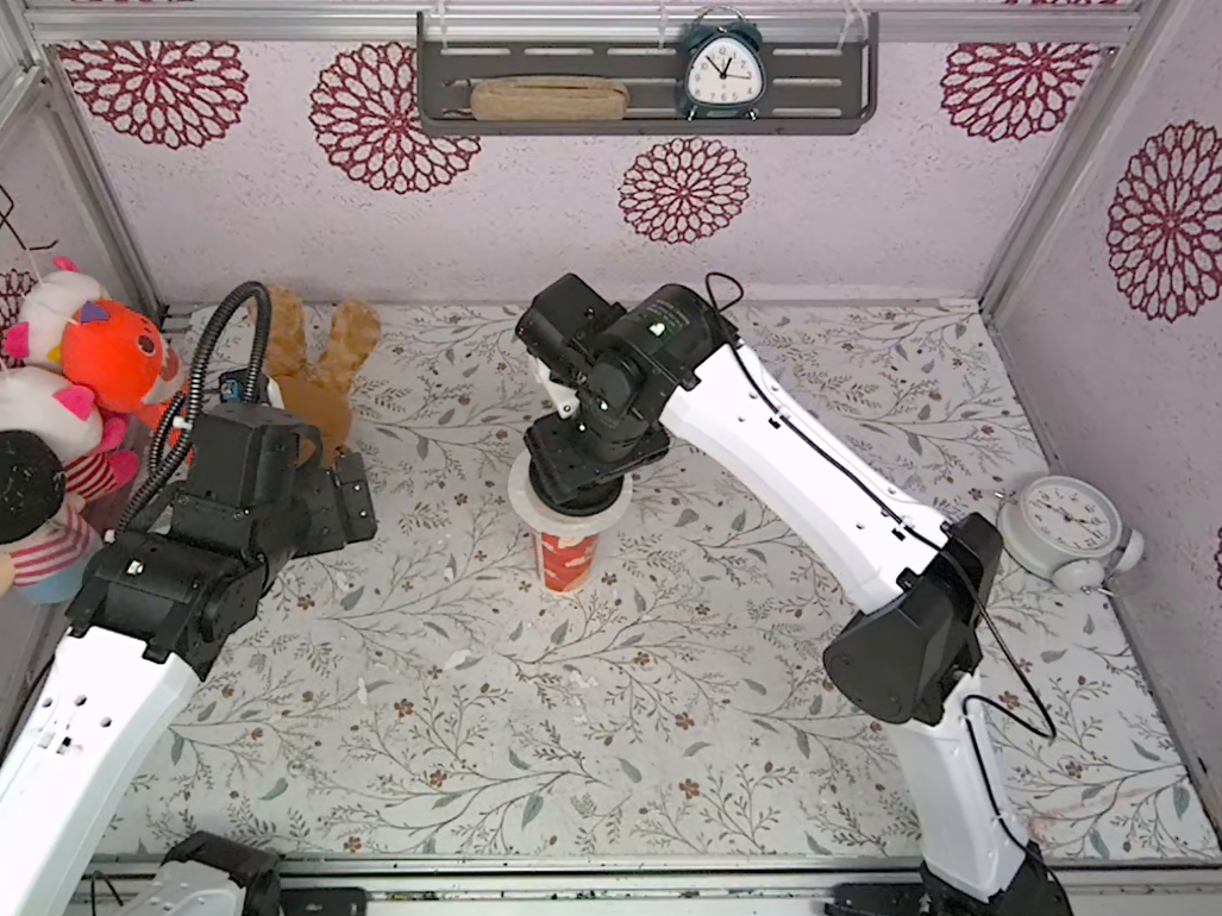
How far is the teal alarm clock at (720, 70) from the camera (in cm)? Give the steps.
True span ≈ 9.3 cm
Edges: (720, 24), (720, 115)
Span in pixels = 115 − 24 = 91 px
Focal length ≈ 890 px
Depth = focal length × true span / span in pixels = 890 × 9.3 / 91 = 91.0 cm
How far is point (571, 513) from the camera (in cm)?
80.3
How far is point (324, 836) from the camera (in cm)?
81.1
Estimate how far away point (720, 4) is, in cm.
95.4
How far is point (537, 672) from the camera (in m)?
0.91
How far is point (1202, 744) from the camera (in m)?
0.90
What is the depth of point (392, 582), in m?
0.97
